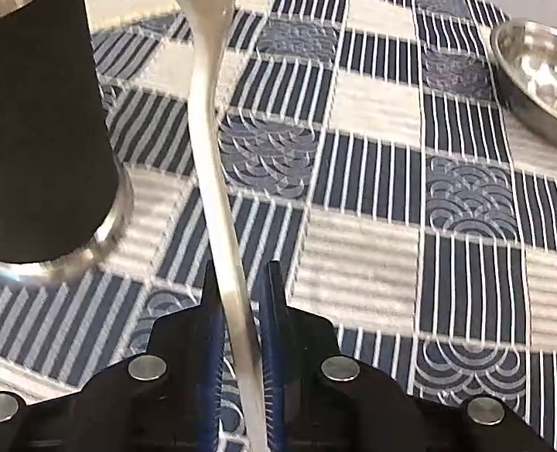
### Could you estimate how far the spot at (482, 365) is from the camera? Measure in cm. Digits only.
24.8

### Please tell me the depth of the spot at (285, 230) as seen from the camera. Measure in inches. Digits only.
11.3

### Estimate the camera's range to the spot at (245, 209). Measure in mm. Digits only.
292

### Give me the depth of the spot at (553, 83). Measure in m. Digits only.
0.392

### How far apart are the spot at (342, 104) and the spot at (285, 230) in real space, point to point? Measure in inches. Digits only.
5.0

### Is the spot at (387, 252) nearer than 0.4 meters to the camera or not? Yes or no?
Yes

